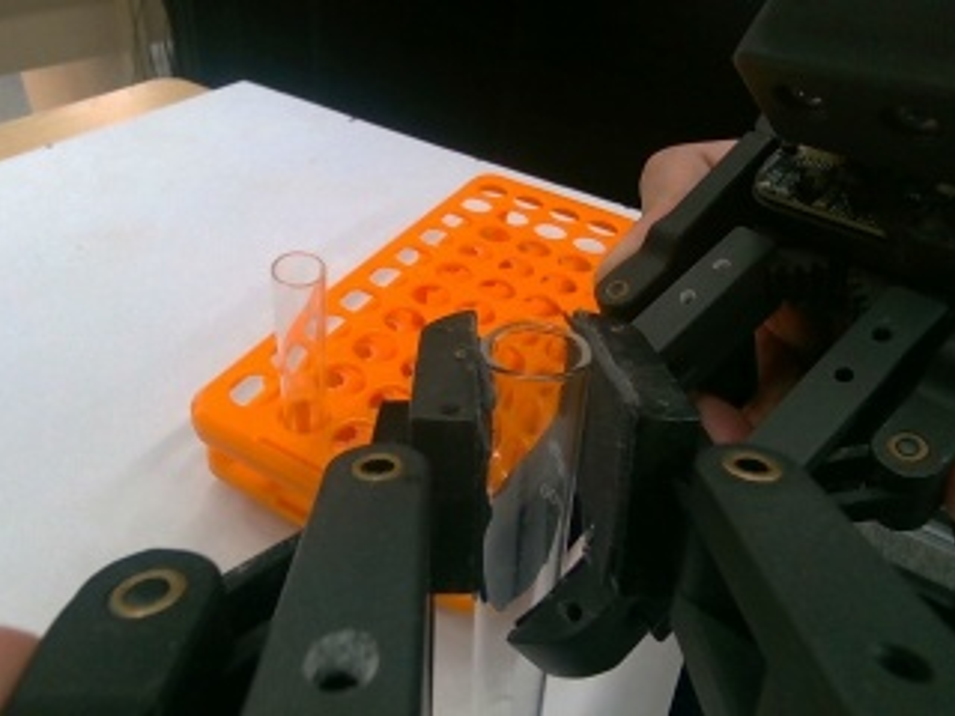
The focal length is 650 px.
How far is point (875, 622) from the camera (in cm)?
5.1
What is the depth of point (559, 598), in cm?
10.3
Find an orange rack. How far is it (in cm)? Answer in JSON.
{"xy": [496, 258], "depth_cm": 32.1}
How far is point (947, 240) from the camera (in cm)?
11.0
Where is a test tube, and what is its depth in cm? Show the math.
Pixel: (299, 272)
Opposite edges: (276, 341), (323, 341)
Span in pixels = 323 - 276 = 47 px
Physical span ≈ 1.4 cm
Distance from the camera = focal length * physical span / span in pixels = 650 * 1.4 / 47 = 19.4 cm
